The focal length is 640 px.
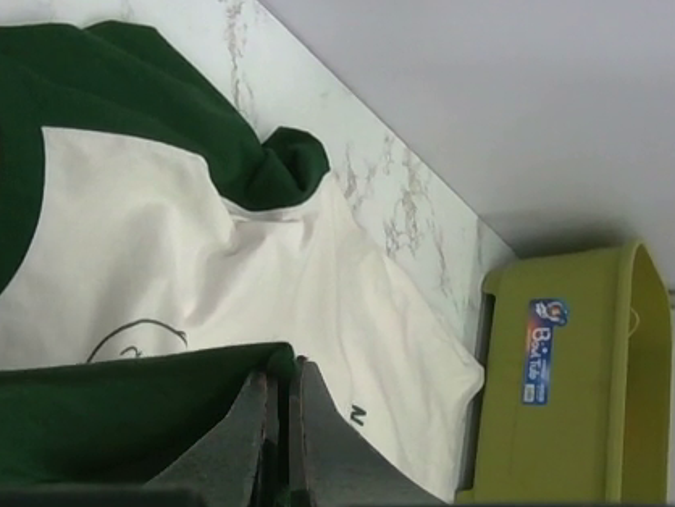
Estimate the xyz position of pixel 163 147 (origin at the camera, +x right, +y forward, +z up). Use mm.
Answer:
(-109, 396, 66)

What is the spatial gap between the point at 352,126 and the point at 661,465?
589mm

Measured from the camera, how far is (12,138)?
33.2cm

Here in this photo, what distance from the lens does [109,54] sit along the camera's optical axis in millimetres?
377

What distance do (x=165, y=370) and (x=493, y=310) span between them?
0.649 meters

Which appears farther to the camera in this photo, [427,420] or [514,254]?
[514,254]

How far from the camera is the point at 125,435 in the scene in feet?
0.510

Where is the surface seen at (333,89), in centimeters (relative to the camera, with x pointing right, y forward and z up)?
(-0.5, 59.0, 14.8)

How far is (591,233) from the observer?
0.790m

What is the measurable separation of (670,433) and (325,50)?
25.95 inches

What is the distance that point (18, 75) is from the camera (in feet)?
1.104

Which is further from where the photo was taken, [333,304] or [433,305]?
[433,305]

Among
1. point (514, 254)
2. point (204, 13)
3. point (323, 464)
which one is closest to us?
point (323, 464)

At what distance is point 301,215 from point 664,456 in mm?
634

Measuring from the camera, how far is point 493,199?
757mm

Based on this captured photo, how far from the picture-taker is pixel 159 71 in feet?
1.318

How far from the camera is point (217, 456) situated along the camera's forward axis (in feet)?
0.286

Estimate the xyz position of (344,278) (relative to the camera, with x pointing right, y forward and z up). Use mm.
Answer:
(6, 557, -23)

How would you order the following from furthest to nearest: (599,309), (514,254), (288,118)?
(514,254), (599,309), (288,118)

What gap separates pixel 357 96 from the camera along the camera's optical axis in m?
0.619

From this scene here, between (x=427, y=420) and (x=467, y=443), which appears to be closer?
(x=427, y=420)

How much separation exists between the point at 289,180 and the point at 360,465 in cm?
37.4

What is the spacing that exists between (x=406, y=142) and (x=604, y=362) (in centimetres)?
30.1
